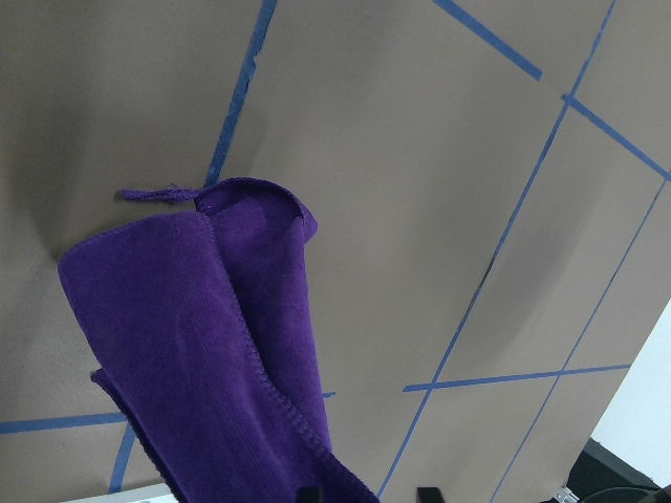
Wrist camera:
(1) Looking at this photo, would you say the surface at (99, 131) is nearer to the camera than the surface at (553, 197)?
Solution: yes
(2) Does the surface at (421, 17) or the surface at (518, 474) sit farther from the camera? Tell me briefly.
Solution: The surface at (518, 474) is more distant.
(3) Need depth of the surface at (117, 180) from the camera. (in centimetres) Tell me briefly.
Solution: About 31.6 cm.
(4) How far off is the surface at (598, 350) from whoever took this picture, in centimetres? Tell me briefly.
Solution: About 101.5 cm.
